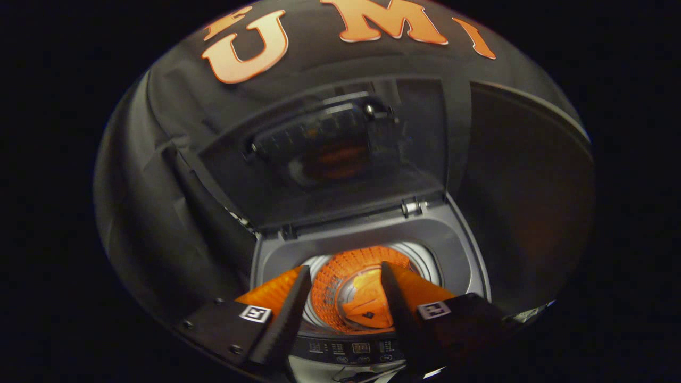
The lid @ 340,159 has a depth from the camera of 0.231 m.
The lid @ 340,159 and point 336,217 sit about 0.123 m from each other.
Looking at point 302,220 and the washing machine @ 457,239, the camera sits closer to the washing machine @ 457,239.
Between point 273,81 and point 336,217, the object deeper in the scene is point 273,81.
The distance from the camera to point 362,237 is 0.300 m.
